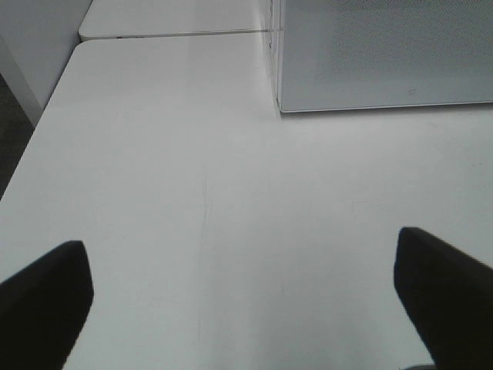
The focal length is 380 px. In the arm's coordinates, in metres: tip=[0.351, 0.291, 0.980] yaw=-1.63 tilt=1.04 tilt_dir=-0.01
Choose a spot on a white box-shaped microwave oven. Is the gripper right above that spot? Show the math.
White box-shaped microwave oven: pixel (344, 54)
Going straight down, the gripper lands: below the image
Gap right in the image ≈ 0.111 m
Gap up in the image ≈ 0.347 m
Image right, in the arm's axes = (cos(yaw), sin(yaw)) = (cos(-1.63), sin(-1.63)) = (-0.059, -0.998)
Image up, in the arm's axes = (-sin(yaw), cos(yaw)) = (0.998, -0.059)
Move = gap right · image right + gap up · image up = 0.111 · (-0.059, -0.998) + 0.347 · (0.998, -0.059) = (0.340, -0.131) m
New position = tip + move = (0.351, 0.291) + (0.340, -0.131) = (0.691, 0.160) m
Length of the move = √(0.340² + (-0.131)²) = 0.364 m
Lined up (within 0.02 m)? 0.364 ≥ 0.02, so no
